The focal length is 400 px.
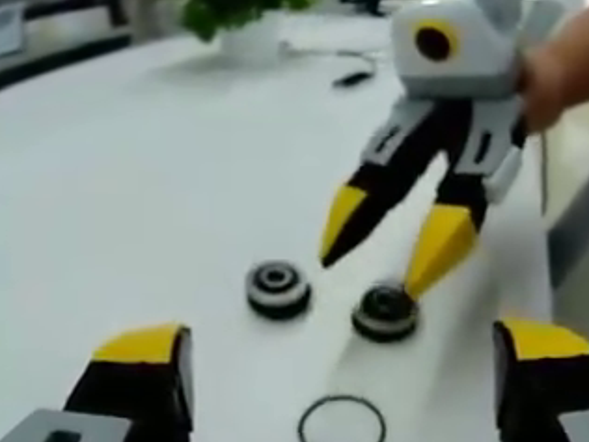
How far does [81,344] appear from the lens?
231 mm

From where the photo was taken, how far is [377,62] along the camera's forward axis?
85.1 centimetres

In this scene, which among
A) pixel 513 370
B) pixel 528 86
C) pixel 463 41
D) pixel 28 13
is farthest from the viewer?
pixel 28 13

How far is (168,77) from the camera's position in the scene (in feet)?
2.628

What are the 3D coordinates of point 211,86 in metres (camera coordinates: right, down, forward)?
(-0.164, -0.253, 0.721)

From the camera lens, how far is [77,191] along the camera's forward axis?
1.296ft

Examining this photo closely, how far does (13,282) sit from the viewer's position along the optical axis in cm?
27.1

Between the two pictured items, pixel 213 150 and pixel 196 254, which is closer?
pixel 196 254

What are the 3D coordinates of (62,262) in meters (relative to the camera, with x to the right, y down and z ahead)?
(-0.198, 0.043, 0.298)

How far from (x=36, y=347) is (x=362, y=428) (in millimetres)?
213

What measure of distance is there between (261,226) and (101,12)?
2.643 m

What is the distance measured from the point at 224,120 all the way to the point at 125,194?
0.734 ft

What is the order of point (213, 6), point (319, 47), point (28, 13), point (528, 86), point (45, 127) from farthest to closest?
1. point (28, 13)
2. point (319, 47)
3. point (213, 6)
4. point (45, 127)
5. point (528, 86)

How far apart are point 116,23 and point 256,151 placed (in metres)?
2.634

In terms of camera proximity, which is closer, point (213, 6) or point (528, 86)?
point (528, 86)

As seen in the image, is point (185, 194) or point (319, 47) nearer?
point (185, 194)

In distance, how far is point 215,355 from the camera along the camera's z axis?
23.2 centimetres

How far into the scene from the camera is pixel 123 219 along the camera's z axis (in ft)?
1.158

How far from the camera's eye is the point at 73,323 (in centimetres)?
24.5

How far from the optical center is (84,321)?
9.73 inches

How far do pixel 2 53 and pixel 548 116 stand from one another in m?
2.500

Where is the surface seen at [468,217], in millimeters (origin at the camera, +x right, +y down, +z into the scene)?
(84, 0, 180)

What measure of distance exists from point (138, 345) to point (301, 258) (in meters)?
0.212
